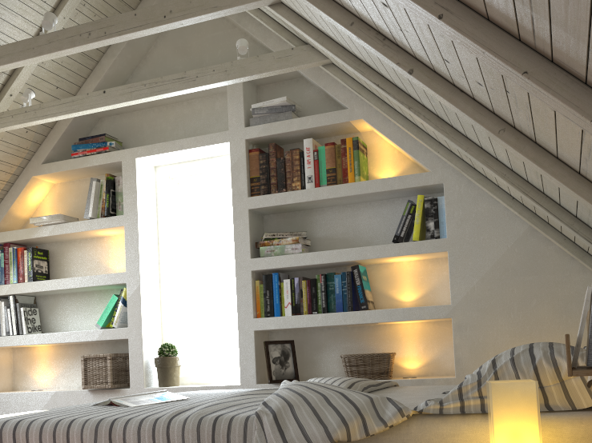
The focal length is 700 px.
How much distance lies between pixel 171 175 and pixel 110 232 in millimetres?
503

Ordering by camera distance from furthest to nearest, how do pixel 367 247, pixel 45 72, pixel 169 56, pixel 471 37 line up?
pixel 169 56 → pixel 45 72 → pixel 367 247 → pixel 471 37

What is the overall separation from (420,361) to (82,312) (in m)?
2.13

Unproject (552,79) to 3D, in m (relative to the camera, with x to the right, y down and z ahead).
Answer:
(0.39, -0.21, 1.11)

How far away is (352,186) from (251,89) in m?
0.88

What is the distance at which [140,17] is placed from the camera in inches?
112

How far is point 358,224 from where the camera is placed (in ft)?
12.5

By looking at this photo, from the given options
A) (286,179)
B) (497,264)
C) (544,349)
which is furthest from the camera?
(286,179)

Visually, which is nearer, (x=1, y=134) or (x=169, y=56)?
(x=1, y=134)

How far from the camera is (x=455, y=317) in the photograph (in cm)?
333

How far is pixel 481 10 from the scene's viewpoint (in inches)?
45.3

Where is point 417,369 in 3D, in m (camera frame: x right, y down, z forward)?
(0.63, 0.76, 3.56)

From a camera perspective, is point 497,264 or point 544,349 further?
point 497,264

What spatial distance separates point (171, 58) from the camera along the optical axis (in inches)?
173

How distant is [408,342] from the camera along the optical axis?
3.60 meters

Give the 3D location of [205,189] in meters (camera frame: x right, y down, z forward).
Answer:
(-0.55, -0.19, 4.35)

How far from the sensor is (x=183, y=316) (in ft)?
13.8

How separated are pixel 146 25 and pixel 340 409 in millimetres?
1845

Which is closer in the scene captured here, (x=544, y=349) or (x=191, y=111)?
(x=544, y=349)

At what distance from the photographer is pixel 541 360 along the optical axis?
1.57 m

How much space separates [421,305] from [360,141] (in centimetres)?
90

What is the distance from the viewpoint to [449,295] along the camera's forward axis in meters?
3.56

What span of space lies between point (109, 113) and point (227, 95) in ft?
2.94
